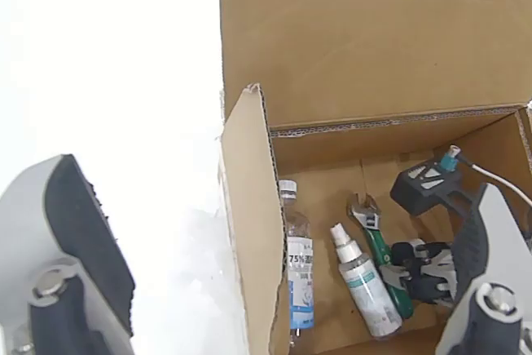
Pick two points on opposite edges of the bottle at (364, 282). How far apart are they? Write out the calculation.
Actual size ≈ 13.5 cm
Endpoints: (335, 225), (390, 334)
Apparent size = √((390 - 335)² + (334 - 225)²) = 122 px
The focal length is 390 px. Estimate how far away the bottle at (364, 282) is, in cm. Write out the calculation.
Distance from the camera = focal length · actual size / apparent size = 390 · 13.5 / 122 = 43.2 cm
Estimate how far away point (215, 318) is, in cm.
44.0
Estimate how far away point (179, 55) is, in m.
0.489
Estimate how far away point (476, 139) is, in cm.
44.6
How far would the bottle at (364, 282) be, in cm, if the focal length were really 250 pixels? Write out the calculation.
Distance from the camera = focal length · actual size / apparent size = 250 · 13.5 / 122 = 27.7 cm
